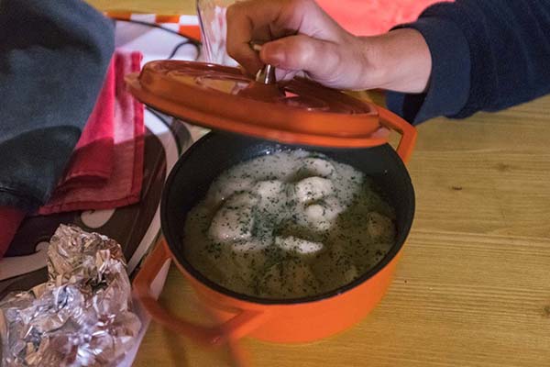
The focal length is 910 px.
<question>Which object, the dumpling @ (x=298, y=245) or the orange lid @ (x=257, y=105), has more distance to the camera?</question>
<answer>the dumpling</answer>
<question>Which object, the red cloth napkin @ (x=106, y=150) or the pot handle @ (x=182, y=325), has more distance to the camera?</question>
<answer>the red cloth napkin</answer>
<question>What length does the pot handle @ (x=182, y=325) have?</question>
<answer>roughly 8.0 cm</answer>
